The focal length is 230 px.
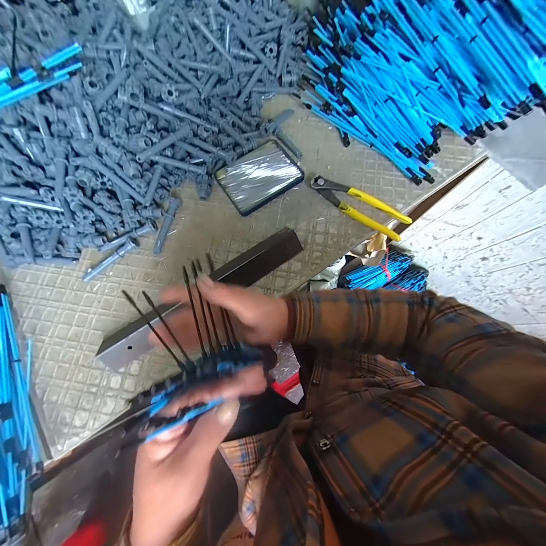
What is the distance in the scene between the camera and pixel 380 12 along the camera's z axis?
33.2 cm

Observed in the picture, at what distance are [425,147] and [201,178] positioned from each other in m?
0.374

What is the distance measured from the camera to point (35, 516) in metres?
0.866

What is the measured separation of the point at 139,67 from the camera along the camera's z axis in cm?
36.7

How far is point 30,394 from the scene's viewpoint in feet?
1.013

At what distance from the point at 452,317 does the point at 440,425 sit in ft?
0.402

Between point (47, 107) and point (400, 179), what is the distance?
21.55 inches

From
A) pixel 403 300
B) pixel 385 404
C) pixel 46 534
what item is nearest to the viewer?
pixel 385 404

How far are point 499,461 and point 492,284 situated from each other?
0.810 meters

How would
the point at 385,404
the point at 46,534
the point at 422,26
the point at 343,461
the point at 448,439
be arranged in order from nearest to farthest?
the point at 448,439, the point at 343,461, the point at 385,404, the point at 422,26, the point at 46,534

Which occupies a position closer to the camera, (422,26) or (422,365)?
(422,365)

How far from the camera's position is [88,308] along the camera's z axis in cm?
34.3

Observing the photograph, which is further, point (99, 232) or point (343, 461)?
point (99, 232)

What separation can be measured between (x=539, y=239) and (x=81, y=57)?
0.998m

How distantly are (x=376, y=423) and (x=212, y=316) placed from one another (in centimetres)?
19.5

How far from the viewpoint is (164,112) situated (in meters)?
0.368

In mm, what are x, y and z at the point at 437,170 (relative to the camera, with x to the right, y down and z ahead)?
(277, -172, 385)

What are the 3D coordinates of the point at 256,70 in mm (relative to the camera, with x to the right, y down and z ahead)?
(-30, -372, 421)

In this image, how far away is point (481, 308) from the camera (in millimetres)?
810

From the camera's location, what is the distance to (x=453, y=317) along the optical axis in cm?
25.3

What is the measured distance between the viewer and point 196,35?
394 millimetres

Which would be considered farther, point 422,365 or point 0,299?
point 0,299

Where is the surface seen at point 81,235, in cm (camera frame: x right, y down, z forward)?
(-29.5, -5.7, 35.2)
